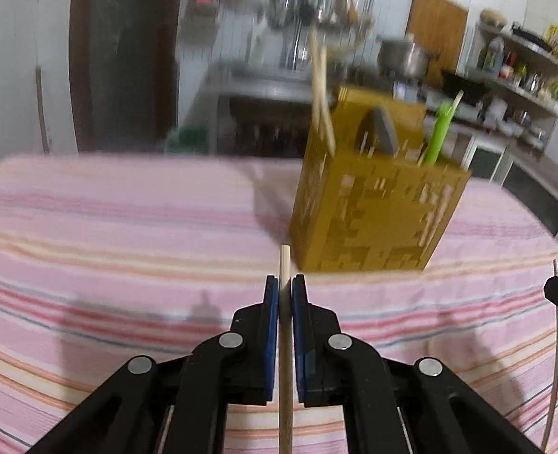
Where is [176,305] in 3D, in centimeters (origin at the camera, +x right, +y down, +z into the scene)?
(-8.5, 6.6, 22.7)

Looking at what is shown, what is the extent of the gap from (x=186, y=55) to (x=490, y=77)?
1785 millimetres

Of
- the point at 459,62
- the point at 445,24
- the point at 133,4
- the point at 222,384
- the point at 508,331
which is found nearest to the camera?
the point at 222,384

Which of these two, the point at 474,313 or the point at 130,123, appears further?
the point at 130,123

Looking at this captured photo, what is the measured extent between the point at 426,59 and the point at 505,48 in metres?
0.892

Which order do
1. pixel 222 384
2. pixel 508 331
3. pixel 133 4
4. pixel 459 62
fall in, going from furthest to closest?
pixel 459 62 → pixel 133 4 → pixel 508 331 → pixel 222 384

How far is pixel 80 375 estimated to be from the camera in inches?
6.18

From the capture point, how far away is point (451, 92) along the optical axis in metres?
1.205

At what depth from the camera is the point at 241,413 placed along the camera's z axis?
16.8 centimetres

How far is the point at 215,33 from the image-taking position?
1.172 meters

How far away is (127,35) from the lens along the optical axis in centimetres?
108.9

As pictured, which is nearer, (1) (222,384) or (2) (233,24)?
(1) (222,384)

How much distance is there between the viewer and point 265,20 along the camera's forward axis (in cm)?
112.3

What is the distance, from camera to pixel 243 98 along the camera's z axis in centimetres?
94.7

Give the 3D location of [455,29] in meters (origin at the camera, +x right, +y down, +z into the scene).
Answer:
(1.074, -1.185, 1.223)

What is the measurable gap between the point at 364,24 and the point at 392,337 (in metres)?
1.500

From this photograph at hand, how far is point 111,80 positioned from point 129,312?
1.524 m

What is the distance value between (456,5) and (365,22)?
695mm

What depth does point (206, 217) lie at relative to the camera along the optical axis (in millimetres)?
318

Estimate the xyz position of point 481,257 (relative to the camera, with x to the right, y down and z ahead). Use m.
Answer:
(0.277, 0.046, 0.329)

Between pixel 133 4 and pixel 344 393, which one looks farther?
pixel 133 4

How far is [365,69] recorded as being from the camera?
1225 mm

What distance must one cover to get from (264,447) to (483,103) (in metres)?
2.207
